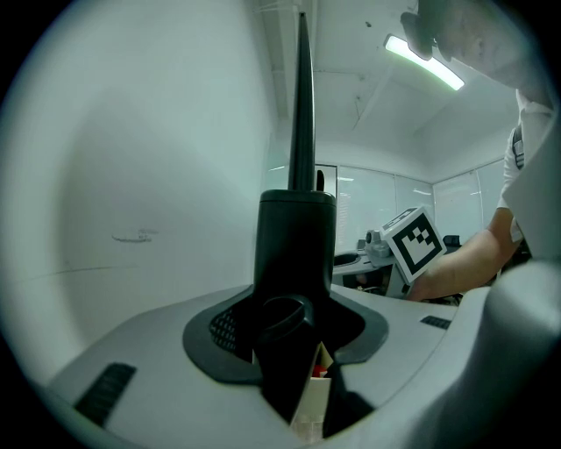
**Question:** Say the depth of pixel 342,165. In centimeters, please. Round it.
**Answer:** about 205 cm

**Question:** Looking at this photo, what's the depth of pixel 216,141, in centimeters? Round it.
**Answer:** about 61 cm

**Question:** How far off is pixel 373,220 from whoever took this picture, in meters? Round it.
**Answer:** about 1.95 m

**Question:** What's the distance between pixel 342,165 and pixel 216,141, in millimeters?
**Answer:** about 2077 mm

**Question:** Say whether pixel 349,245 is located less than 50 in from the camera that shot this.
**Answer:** no

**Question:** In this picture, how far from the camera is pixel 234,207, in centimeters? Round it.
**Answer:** about 88 cm

